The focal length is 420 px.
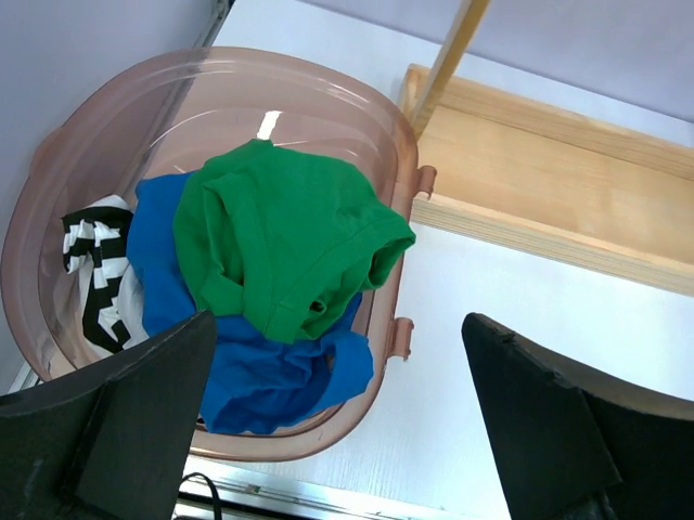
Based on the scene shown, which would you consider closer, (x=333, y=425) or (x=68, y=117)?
(x=333, y=425)

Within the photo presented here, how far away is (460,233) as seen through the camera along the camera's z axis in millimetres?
569

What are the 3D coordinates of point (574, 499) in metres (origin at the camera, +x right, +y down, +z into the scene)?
(0.042, 0.044, 0.079)

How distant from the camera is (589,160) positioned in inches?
26.40

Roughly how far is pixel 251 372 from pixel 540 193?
49.4cm

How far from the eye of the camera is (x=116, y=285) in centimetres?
38.5

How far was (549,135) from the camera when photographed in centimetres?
67.2

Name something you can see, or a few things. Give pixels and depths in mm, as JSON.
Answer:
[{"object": "pink basket", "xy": [326, 91], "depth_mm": 510}, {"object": "blue garment", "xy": [272, 374], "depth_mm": 377}]

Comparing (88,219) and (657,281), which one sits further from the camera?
(657,281)

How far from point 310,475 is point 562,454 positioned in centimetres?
38.8

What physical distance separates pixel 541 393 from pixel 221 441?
0.986 feet

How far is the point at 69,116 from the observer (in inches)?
16.45

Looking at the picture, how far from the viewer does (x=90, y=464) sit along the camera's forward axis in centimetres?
7.4

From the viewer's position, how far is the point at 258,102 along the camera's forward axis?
0.527m

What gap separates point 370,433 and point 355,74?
0.524m

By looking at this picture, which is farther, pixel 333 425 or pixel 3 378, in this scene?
pixel 3 378

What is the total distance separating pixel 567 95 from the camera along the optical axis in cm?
73.9

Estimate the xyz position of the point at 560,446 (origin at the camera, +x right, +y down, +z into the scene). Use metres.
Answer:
(0.042, 0.036, 0.083)
